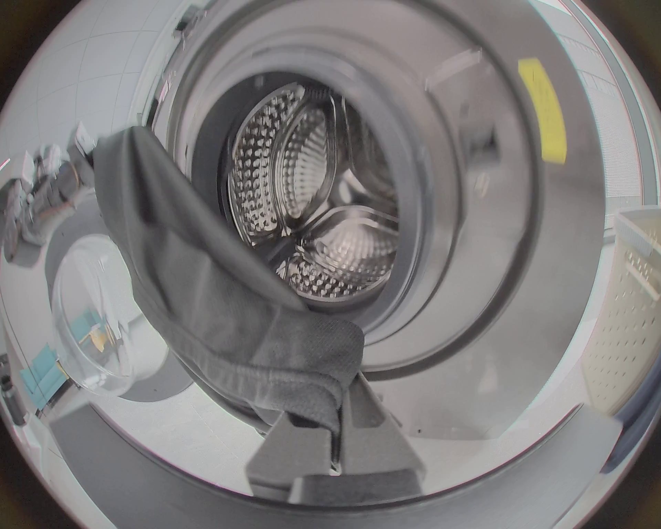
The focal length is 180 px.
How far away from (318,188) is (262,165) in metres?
0.172

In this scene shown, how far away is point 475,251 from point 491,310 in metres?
0.051

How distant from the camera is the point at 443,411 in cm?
18.3

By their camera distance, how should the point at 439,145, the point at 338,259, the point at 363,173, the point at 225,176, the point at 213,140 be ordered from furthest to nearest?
the point at 338,259 > the point at 363,173 > the point at 225,176 > the point at 213,140 > the point at 439,145

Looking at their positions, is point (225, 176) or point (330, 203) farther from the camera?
point (330, 203)

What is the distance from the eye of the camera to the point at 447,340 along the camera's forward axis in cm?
13.8

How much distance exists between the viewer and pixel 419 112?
82 millimetres

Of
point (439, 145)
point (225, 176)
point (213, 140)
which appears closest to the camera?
point (439, 145)

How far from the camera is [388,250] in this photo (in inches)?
17.20

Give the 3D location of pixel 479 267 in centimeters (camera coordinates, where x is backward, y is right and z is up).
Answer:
(-10.3, 10.4, -0.3)

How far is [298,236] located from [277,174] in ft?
0.645

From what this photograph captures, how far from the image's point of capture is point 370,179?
37.0 centimetres

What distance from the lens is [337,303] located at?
0.268 meters

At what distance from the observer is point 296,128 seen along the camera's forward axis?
1.310 feet

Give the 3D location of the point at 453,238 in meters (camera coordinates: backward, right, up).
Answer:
(-0.106, 0.083, 0.017)

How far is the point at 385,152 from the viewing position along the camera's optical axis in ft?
0.330

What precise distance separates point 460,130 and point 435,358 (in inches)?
7.55

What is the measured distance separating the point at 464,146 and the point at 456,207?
0.126 feet

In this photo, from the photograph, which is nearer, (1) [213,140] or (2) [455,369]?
(2) [455,369]

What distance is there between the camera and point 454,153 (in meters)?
0.084

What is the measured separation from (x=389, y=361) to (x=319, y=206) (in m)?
0.390

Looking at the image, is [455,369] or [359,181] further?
[359,181]

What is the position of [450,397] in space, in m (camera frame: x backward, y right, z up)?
(-0.165, 0.151, -0.170)
